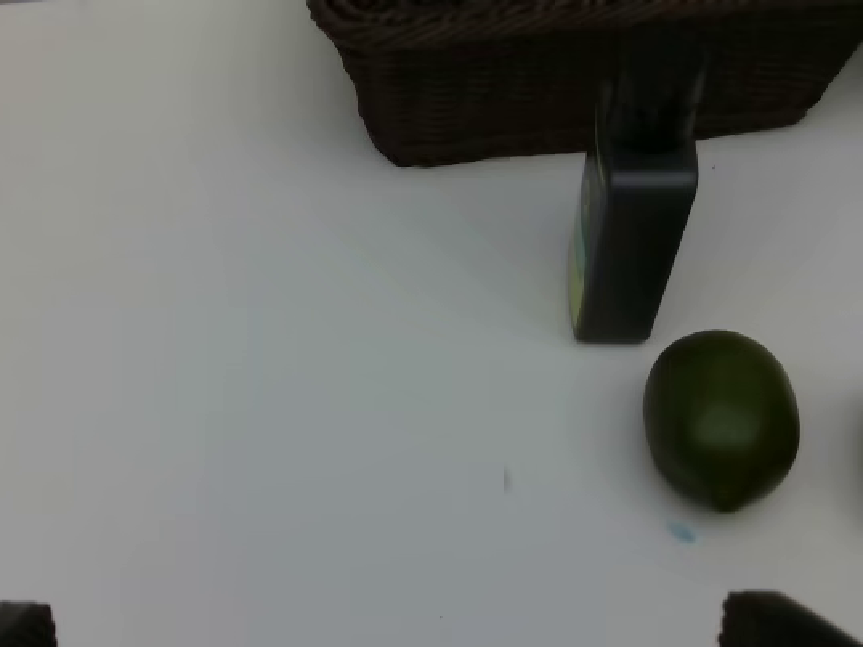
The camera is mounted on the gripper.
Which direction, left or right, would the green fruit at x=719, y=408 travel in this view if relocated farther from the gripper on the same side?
Right
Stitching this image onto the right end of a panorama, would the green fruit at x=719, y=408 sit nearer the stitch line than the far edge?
No
